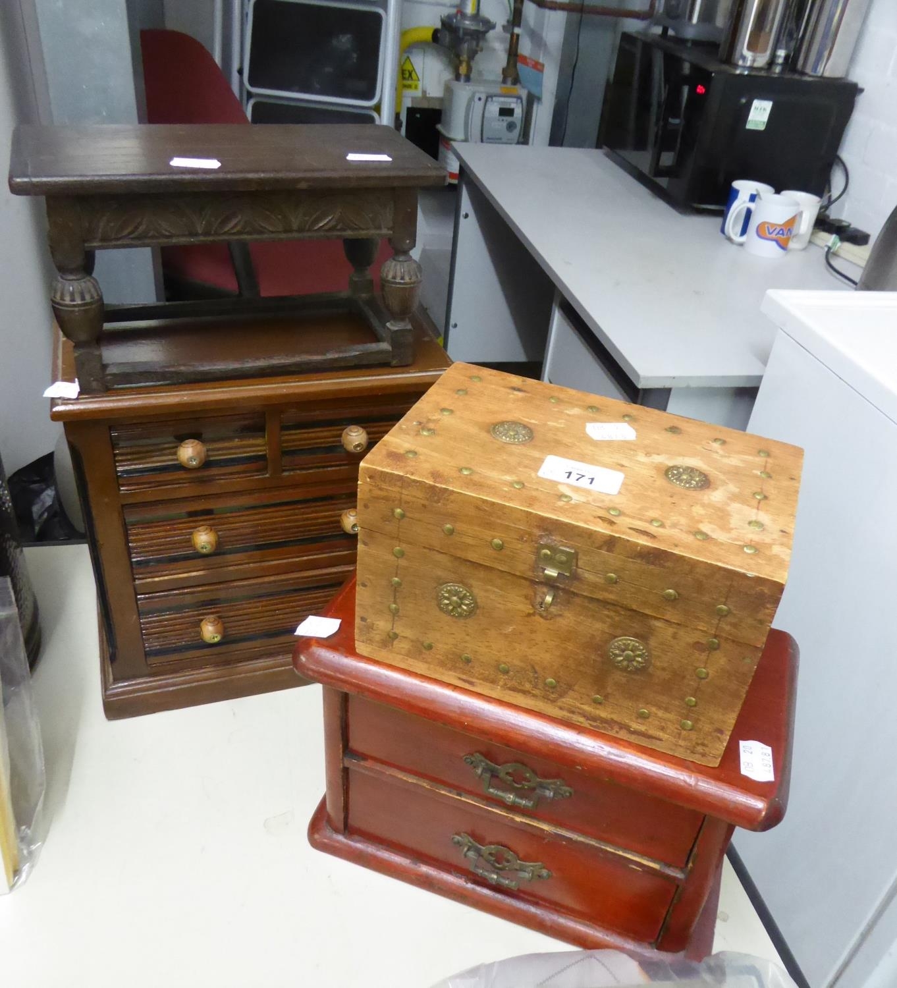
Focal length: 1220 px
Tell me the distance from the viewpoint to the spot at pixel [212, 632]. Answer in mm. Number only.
1413
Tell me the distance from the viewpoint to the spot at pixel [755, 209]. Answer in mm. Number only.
1809
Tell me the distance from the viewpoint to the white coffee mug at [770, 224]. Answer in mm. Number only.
1796
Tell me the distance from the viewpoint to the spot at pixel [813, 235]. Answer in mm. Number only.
1904
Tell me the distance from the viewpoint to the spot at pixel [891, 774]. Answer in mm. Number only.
1158
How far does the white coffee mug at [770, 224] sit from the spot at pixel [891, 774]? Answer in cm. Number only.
92.1
